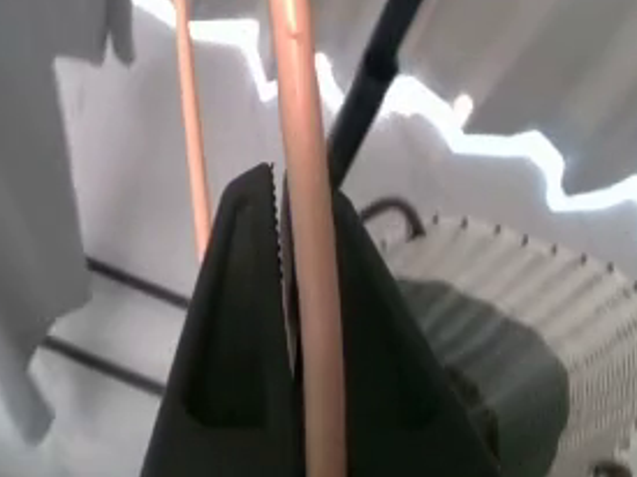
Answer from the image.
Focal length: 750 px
[request] Which is at a greater distance from the camera, pixel (8, 431) or pixel (603, 160)?
[reply] Pixel (603, 160)
[request] checking depth order, pixel (225, 47) or pixel (116, 232) nearer the camera?
[reply] Pixel (116, 232)
[request] From where the camera sits, does pixel (633, 56) lie nearer than pixel (501, 188)?
[reply] Yes
